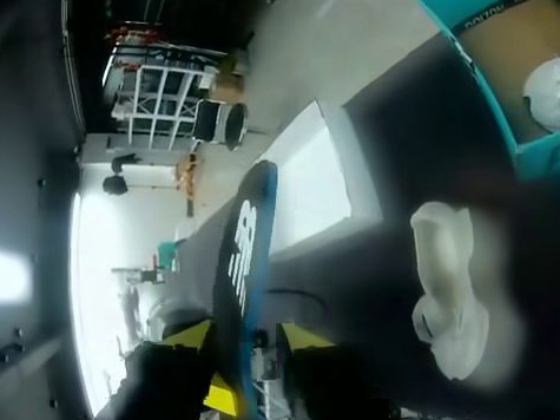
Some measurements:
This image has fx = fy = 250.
Say which is nearer to the lens: the surface at (355, 125) or the surface at (93, 371).
Answer:
The nearer one is the surface at (355, 125).
Given the surface at (125, 208) and the surface at (160, 71), return the one closer to the camera.
Answer:
The surface at (160, 71), it seems.
Need depth of the surface at (63, 376) from the camera. [meters]
Answer:
Approximately 2.49 metres.
Report the point-to-point distance between the surface at (93, 371) and the surface at (125, 208). [meters]
Answer:
About 3.27 metres.
I need to know if the surface at (222, 51) is closer than 2 metres to the camera.
Answer:
no
How far are the surface at (63, 376) and the surface at (160, 71) from each other? [meters]
Answer:
Straight line: 5.73 metres.
